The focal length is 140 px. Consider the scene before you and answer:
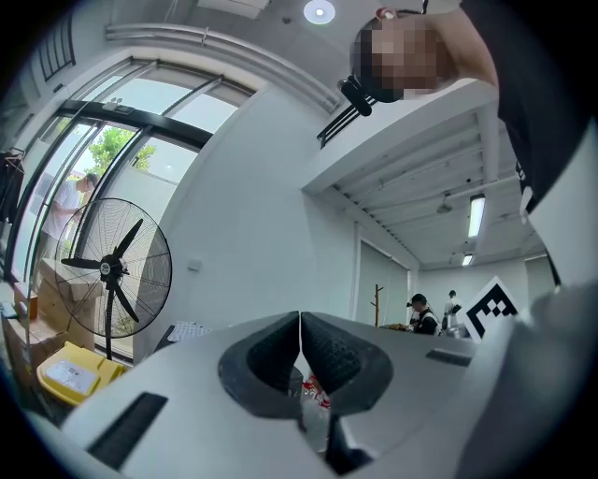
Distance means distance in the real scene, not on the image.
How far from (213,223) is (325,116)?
3.31 m

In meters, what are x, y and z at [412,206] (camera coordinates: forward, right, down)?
(1.967, 1.897, -0.561)

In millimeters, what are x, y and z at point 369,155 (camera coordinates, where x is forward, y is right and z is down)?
(1150, 668, -801)

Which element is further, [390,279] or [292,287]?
[390,279]

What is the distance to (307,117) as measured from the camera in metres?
2.26

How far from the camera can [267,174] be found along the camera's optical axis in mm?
1588

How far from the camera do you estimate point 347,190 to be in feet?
6.65

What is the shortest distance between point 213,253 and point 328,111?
3.67 metres

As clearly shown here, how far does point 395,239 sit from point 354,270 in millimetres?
1872

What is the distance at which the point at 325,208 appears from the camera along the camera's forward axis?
2012mm

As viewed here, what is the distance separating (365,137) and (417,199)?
4.912ft

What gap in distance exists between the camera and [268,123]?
172.9cm

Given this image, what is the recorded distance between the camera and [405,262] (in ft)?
11.30

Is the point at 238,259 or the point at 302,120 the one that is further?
the point at 302,120

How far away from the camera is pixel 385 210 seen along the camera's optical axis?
225.3 cm

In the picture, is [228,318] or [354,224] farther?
[354,224]

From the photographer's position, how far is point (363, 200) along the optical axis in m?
2.16

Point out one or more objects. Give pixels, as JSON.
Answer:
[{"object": "standing fan", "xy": [112, 271]}]
